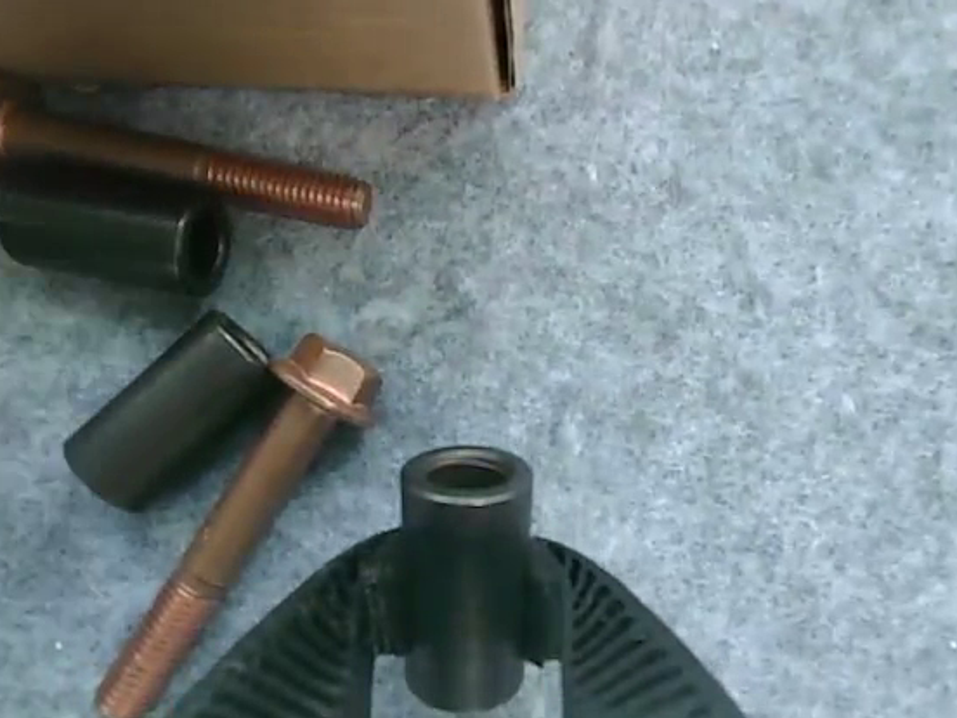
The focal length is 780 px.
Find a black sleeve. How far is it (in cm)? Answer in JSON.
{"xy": [463, 514], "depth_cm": 10.2}
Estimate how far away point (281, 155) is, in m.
0.150
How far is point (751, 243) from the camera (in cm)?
14.4
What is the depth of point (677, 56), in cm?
14.7
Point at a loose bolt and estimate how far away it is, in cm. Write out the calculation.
Position in the image: (241, 519)
Endpoints: (101, 684), (346, 356)
Apparent size = sqrt((346 - 101)^2 + (684 - 356)^2) = 409 px
True size ≈ 7.1 cm
Distance = focal length * true size / apparent size = 780 * 7.1 / 409 = 13.5 cm
